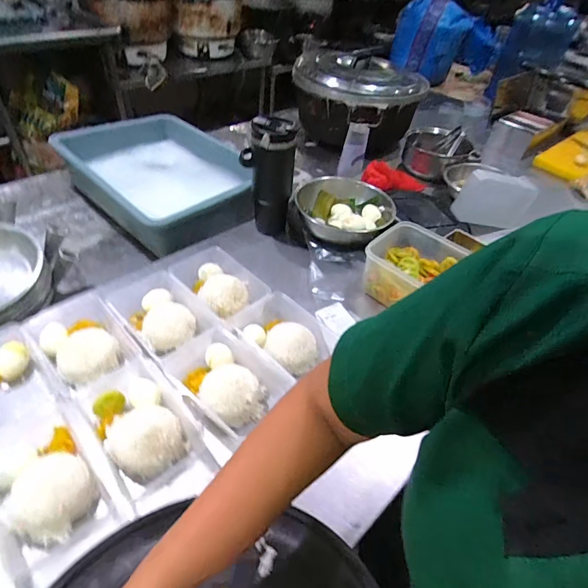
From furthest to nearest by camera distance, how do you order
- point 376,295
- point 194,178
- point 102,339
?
point 194,178 → point 376,295 → point 102,339

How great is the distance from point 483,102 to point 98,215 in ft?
6.067

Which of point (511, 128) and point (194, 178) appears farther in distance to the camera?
point (511, 128)

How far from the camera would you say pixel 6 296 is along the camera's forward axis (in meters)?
0.710

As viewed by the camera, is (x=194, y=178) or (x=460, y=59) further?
(x=460, y=59)

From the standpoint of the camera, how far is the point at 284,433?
33.8cm

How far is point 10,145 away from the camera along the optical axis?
1.915m

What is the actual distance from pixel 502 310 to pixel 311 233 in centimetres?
66.9

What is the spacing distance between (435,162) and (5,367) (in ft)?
3.572

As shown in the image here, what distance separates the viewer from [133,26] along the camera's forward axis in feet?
7.118

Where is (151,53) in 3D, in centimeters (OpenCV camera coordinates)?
(-85.8, -144.5, 233.1)

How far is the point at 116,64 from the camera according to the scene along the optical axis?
219.0 centimetres

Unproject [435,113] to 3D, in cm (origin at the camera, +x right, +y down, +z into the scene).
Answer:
(69.4, -88.5, 189.8)

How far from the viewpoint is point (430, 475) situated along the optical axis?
24.8cm

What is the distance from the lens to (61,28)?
1894mm

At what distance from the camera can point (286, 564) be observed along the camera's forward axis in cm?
41.0

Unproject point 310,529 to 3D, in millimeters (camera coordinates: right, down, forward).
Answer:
(18, 265, 435)

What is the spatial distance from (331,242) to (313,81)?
0.705m

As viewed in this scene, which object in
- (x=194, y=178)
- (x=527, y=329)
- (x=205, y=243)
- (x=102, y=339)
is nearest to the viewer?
(x=527, y=329)

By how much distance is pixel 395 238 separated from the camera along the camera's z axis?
2.590 feet

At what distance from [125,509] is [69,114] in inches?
84.83

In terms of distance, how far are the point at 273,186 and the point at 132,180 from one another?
58.7cm

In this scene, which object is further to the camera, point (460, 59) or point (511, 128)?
point (460, 59)
